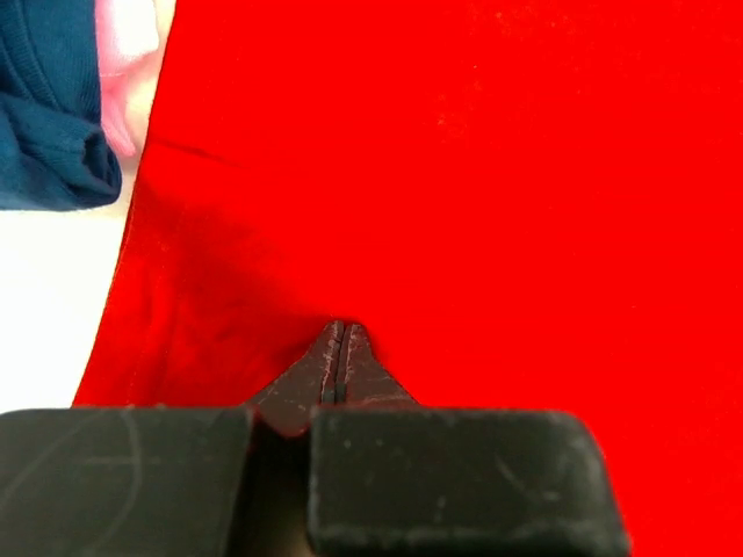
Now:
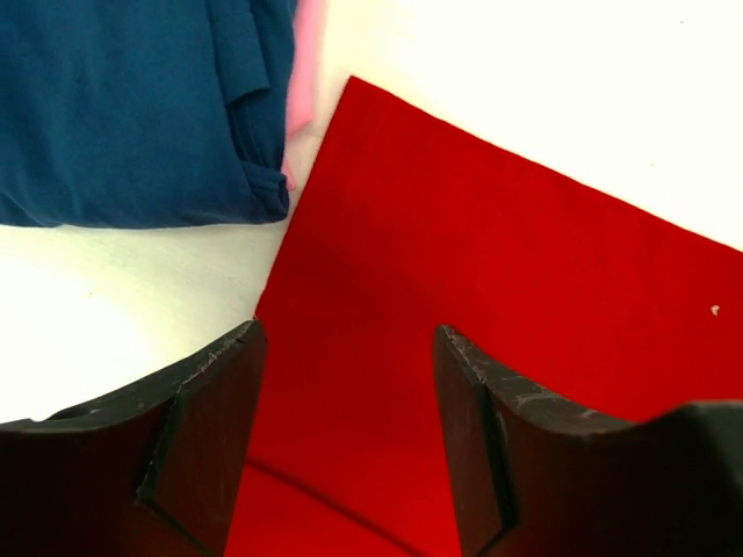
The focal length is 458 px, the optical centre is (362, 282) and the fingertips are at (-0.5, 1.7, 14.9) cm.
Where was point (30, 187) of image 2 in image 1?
out of view
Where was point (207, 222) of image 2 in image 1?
out of view
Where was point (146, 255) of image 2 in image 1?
out of view
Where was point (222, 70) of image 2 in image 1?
out of view
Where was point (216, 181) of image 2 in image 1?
out of view
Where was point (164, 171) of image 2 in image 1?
out of view
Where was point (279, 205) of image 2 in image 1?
[87, 178]
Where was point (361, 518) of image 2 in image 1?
out of view
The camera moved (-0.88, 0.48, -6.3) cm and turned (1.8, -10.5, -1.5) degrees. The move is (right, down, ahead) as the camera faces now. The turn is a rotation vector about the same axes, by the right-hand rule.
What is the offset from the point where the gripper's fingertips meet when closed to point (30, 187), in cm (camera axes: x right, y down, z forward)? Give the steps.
Same point in image 1: out of view, so can't triangulate
Depth by eye: about 16.7 cm
Right of the camera: about -12.3 cm
Down from the camera: about -3.5 cm
From the fingertips = (right, down, depth) - fingertips = (-12.3, -3.5, 16.7) - (-0.5, 1.7, 14.9) = (-11.8, -5.2, 1.8) cm
Between the fingers? no
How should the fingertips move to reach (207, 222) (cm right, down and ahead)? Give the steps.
Same point in image 1: out of view, so can't triangulate
Depth by eye: about 18.1 cm
Right of the camera = (x - centre x) * depth / focal length = (207 - 362) * 18.1 / 458 = -6.1 cm
Down from the camera = (y - centre y) * depth / focal length = (222 - 282) * 18.1 / 458 = -2.4 cm
From the fingertips = (right, down, depth) - fingertips = (-6.1, -2.4, 18.1) - (-0.5, 1.7, 14.9) = (-5.6, -4.1, 3.2) cm
Between the fingers? no
